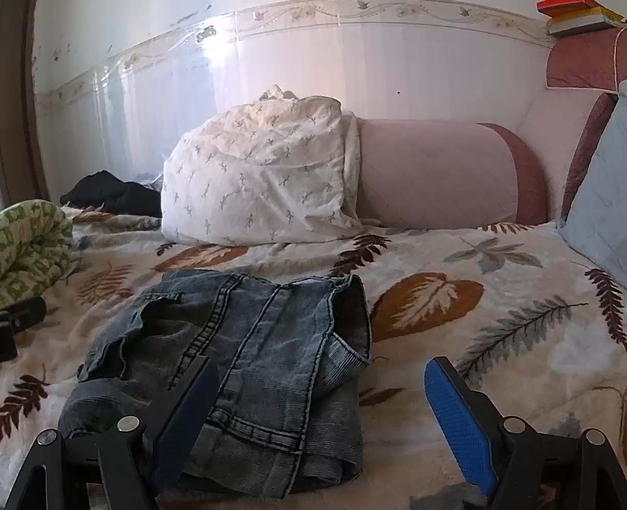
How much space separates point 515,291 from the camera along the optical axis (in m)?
0.335

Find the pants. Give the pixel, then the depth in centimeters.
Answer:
(259,359), 21.9 centimeters

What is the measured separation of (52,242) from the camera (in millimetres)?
460

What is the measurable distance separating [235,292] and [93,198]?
65.9 cm

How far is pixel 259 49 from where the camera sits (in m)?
0.751

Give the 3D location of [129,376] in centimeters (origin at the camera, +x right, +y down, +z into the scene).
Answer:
(-12.2, 7.8, 17.1)

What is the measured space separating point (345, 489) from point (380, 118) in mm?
840

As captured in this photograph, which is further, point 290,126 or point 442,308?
point 290,126

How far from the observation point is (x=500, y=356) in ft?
0.810

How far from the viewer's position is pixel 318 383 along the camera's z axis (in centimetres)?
18.9

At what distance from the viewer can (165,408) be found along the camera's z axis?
74 millimetres

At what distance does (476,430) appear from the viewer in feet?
0.219

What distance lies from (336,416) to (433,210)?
0.487 meters

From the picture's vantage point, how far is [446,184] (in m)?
0.560

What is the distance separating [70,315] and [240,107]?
0.517 meters

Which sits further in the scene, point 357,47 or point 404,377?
point 357,47

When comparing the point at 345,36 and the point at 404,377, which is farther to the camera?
the point at 345,36

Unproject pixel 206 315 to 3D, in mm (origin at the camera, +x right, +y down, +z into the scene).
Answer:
(-91, 50, 252)
